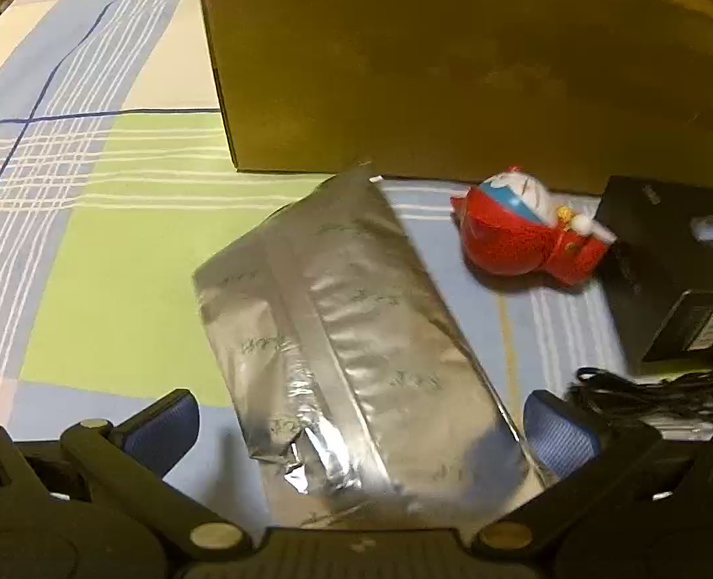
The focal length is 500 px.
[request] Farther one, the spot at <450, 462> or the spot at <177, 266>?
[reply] the spot at <177, 266>
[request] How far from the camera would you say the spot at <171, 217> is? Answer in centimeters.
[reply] 23.0 centimeters
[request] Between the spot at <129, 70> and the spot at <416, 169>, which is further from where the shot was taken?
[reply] the spot at <129, 70>
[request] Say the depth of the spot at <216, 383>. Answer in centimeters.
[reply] 19.2 centimeters
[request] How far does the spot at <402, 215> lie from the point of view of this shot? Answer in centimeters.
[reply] 23.7 centimeters
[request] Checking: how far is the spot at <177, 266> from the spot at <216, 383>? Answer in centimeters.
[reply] 6.0 centimeters
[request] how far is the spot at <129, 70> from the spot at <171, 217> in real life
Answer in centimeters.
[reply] 13.9 centimeters
